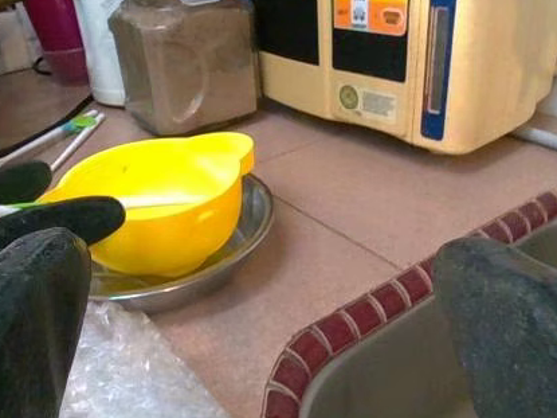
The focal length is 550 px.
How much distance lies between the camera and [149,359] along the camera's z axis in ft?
0.657

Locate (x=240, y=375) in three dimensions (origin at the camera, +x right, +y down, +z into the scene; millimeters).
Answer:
(-18, 78, 250)

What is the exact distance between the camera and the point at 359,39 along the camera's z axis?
1.341 ft

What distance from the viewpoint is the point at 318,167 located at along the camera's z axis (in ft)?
1.431

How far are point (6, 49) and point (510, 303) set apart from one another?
33.52 inches

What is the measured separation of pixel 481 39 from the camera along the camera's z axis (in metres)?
0.355

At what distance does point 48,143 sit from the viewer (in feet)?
1.703

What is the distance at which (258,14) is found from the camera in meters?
0.496

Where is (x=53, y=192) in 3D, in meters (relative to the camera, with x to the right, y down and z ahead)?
(-0.127, -0.009, 0.293)

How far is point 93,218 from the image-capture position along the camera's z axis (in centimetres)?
24.0

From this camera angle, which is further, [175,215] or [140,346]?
[175,215]

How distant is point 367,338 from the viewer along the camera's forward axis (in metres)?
0.286

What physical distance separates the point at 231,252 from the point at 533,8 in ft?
0.853

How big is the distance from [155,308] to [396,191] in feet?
0.657

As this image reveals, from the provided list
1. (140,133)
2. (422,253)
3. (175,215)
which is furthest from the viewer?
(140,133)

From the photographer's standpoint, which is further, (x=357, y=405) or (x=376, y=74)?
(x=376, y=74)

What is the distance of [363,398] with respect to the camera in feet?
0.976

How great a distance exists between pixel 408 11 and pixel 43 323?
0.351 metres

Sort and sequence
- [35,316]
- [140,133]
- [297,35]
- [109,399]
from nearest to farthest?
[35,316]
[109,399]
[297,35]
[140,133]

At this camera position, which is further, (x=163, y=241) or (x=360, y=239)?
(x=360, y=239)

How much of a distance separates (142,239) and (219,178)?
8.6 cm

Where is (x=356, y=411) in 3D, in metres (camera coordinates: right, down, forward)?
(0.042, 0.112, 0.297)

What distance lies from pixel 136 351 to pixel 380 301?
14.4 cm
